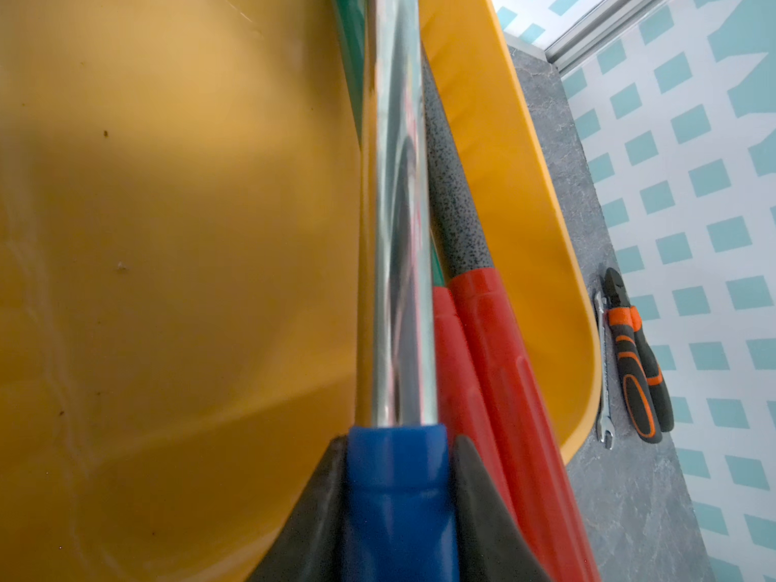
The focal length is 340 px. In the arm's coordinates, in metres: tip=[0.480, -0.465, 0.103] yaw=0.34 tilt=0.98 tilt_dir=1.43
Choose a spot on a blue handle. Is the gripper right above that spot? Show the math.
Blue handle: at (399, 517)
Spot straight below the gripper: (398, 463)
Error right in the picture ≈ -0.011 m
Error up in the picture ≈ -0.008 m
Picture right, in the arm's axes = (cos(yaw), sin(yaw)) = (cos(0.34), sin(0.34)) = (0.943, 0.333)
Picture up, in the arm's axes = (-sin(yaw), cos(yaw)) = (-0.333, 0.943)
Move = error right × picture right + error up × picture up = -0.011 × (0.943, 0.333) + (-0.008) × (-0.333, 0.943) = (-0.008, -0.011) m
Goal = tip + move = (0.480, -0.465) + (-0.008, -0.011) = (0.472, -0.476) m
Distance to move = √((-0.008)² + (-0.011)²) = 0.014 m
Lined up (within 0.02 m)? 0.014 < 0.02, so yes
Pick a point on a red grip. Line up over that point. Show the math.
Red grip: at (549, 517)
Spot straight below the gripper: (398, 463)
Error right in the picture ≈ 0.052 m
Error up in the picture ≈ -0.017 m
Picture right, in the arm's axes = (cos(yaw), sin(yaw)) = (cos(0.34), sin(0.34)) = (0.943, 0.333)
Picture up, in the arm's axes = (-sin(yaw), cos(yaw)) = (-0.333, 0.943)
Move = error right × picture right + error up × picture up = 0.052 × (0.943, 0.333) + (-0.017) × (-0.333, 0.943) = (0.055, 0.001) m
Goal = tip + move = (0.480, -0.465) + (0.055, 0.001) = (0.535, -0.464) m
Distance to move = √(0.055² + 0.001²) = 0.055 m
Lined up before the move (within 0.02 m)? 0.055 ≥ 0.02, so no
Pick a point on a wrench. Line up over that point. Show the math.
Wrench: at (603, 434)
Spot straight below the gripper: (398, 463)
Error right in the picture ≈ 0.274 m
Error up in the picture ≈ -0.009 m (measured parallel to the ground, though from here the point appears above the landing spot)
Picture right, in the arm's axes = (cos(yaw), sin(yaw)) = (cos(0.34), sin(0.34)) = (0.943, 0.333)
Picture up, in the arm's axes = (-sin(yaw), cos(yaw)) = (-0.333, 0.943)
Move = error right × picture right + error up × picture up = 0.274 × (0.943, 0.333) + (-0.009) × (-0.333, 0.943) = (0.261, 0.083) m
Goal = tip + move = (0.480, -0.465) + (0.261, 0.083) = (0.741, -0.382) m
Distance to move = √(0.261² + 0.083²) = 0.274 m
Lined up before the move (within 0.02 m)? 0.274 ≥ 0.02, so no
